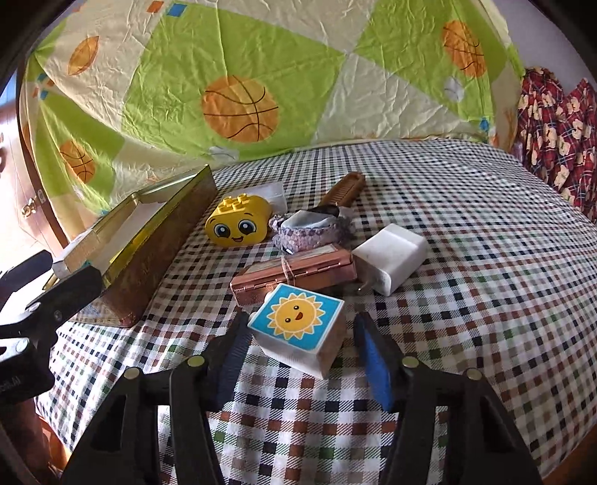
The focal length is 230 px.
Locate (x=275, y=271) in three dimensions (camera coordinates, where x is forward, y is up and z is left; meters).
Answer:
(0.132, -0.017, 0.013)

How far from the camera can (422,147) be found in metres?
0.394

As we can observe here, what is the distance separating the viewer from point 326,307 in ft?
0.337

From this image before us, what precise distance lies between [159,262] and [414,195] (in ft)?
0.950

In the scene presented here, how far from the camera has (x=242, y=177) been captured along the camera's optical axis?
1.351ft

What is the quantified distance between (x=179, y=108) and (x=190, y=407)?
1.724 ft

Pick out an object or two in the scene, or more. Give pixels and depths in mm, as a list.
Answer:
- yellow brick (239, 223): 205 mm
- white block (298, 320): 100 mm

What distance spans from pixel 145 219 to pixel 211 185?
141mm

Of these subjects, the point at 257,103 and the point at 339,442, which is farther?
the point at 257,103

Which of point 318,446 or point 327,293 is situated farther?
point 327,293

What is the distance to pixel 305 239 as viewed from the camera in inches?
6.43

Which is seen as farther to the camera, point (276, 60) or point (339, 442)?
point (276, 60)

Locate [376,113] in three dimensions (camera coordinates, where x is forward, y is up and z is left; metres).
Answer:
(0.409, 0.275, -0.163)

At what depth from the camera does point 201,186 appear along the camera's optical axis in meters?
0.313

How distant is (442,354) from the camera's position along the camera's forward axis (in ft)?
0.310

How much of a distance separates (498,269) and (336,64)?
0.443 m

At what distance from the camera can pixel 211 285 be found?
0.179m

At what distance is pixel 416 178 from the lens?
0.281 meters
